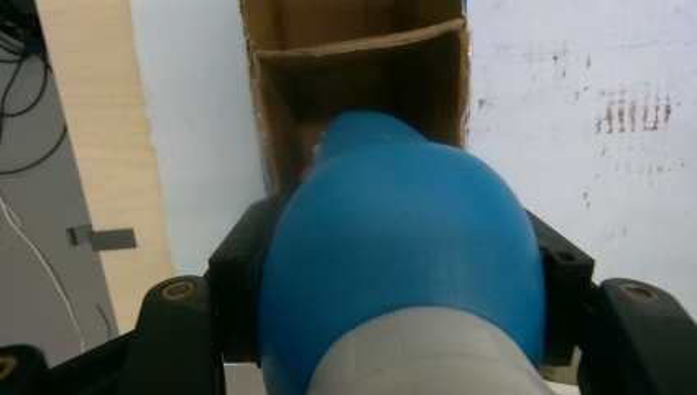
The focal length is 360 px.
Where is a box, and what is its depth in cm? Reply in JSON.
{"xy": [383, 69], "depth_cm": 31.6}
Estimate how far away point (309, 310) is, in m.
0.066
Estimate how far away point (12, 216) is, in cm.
103.7
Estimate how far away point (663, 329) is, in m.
0.060
